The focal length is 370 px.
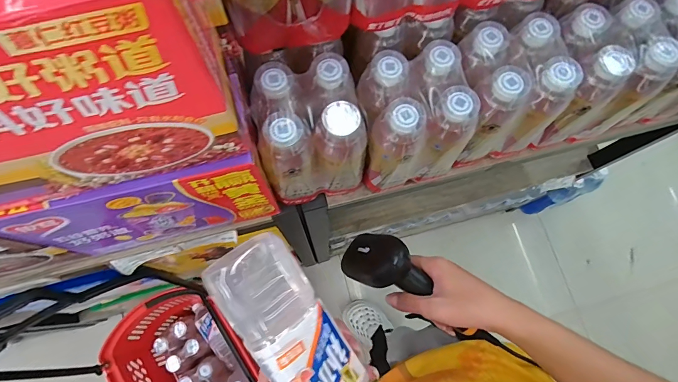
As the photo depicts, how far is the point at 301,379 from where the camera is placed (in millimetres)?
269

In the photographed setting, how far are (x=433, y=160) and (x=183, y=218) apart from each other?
0.338m

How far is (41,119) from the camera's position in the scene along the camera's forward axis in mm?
238

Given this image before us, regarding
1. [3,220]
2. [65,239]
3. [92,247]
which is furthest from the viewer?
[92,247]

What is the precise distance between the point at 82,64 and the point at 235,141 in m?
0.142

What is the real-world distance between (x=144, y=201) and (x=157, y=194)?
1.8 cm

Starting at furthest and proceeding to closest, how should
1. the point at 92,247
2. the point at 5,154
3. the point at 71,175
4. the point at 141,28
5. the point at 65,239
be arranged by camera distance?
the point at 92,247 > the point at 65,239 > the point at 71,175 > the point at 5,154 > the point at 141,28

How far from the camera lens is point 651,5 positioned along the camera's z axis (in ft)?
1.530

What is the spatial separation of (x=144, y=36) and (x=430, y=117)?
0.303m

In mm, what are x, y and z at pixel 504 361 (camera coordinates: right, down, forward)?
(196, 202, 438)

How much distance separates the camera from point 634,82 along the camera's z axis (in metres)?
0.474

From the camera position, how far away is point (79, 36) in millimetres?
187

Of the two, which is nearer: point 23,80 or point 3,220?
point 23,80

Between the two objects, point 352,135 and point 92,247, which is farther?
point 92,247

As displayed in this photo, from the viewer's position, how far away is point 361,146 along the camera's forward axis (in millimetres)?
435

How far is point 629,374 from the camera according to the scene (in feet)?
1.124

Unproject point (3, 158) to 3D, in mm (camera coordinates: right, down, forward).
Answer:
(-244, -24, 268)

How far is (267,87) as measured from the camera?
416mm

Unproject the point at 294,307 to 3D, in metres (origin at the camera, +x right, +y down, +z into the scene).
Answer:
(-0.033, 0.088, 0.279)

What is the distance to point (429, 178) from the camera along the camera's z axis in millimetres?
563

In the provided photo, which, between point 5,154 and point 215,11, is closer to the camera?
point 5,154

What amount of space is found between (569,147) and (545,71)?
0.251 meters

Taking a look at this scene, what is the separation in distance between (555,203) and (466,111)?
3.780 feet
